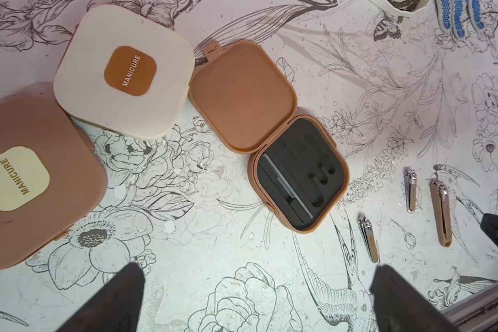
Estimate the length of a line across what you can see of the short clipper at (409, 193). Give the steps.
True span ~ 5.8 cm
Edges: (409, 169), (409, 212)
Span in pixels = 212 - 169 = 43 px
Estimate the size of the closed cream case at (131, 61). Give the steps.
True span ~ 10.8 cm
Edges: (103, 127), (150, 20)
Span in pixels = sqrt((150 - 103)**2 + (127 - 20)**2) = 117 px
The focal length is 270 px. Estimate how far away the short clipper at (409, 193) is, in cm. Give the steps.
Distance from the camera = focal length * true span / span in pixels = 270 * 5.8 / 43 = 36.4 cm
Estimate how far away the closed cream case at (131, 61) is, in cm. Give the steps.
Distance from the camera = focal length * true span / span in pixels = 270 * 10.8 / 117 = 24.9 cm
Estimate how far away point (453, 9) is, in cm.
47.6
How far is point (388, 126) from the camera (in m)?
0.396
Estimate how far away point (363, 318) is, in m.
0.336
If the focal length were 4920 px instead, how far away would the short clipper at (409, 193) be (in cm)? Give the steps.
Distance from the camera = focal length * true span / span in pixels = 4920 * 5.8 / 43 = 663.6 cm
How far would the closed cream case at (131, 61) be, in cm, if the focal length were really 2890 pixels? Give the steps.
Distance from the camera = focal length * true span / span in pixels = 2890 * 10.8 / 117 = 266.8 cm
